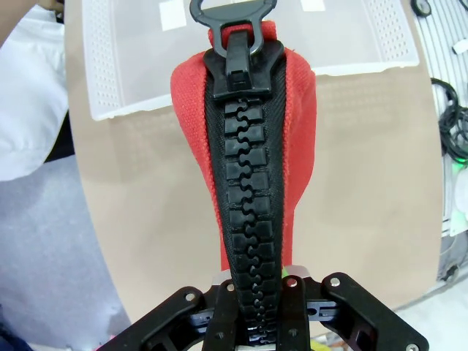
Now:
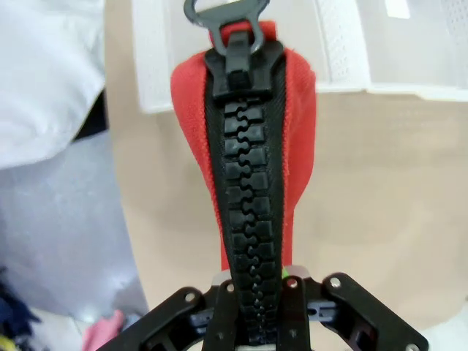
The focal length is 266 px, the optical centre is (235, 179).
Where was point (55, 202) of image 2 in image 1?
[39, 233]
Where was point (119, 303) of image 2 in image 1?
[113, 328]
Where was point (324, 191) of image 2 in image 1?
hidden
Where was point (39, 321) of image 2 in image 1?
out of view
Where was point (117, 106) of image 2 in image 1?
[80, 116]
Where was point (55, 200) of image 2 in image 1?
[39, 232]
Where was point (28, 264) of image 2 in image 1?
[21, 299]
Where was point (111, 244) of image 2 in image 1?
[98, 269]
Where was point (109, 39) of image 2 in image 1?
[70, 60]
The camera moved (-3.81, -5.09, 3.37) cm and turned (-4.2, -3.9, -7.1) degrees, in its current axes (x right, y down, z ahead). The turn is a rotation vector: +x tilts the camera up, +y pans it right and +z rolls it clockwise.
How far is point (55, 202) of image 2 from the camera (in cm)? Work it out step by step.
In image 1: (39, 233)
Lens distortion: too large to triangulate
Depth ≈ 136.4 cm
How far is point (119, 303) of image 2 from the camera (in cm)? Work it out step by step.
In image 1: (113, 328)
Lens distortion: too large to triangulate
Depth ≈ 149.9 cm
